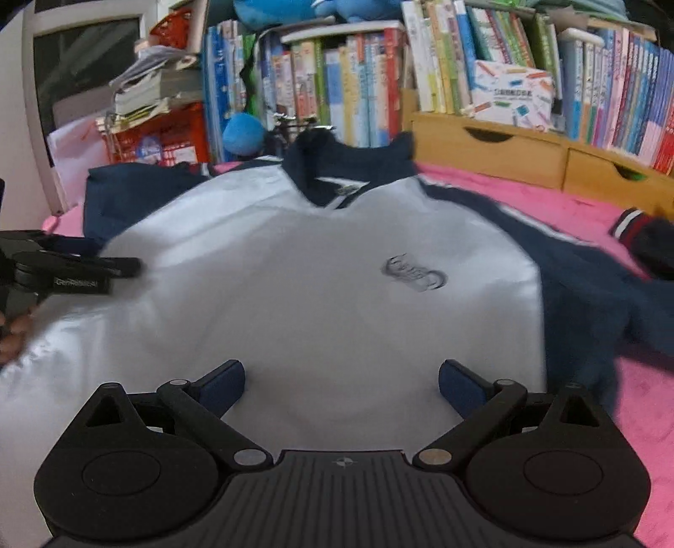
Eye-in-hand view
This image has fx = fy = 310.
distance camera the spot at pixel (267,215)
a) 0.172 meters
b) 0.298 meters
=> b)
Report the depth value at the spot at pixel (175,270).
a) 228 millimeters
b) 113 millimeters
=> a)
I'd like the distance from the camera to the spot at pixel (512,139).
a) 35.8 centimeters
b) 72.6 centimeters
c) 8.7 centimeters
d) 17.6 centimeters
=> a)
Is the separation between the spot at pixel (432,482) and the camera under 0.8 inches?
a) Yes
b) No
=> b)
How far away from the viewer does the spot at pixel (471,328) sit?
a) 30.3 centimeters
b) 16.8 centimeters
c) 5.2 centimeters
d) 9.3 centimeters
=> b)
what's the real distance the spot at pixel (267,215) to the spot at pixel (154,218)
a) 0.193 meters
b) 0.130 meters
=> b)
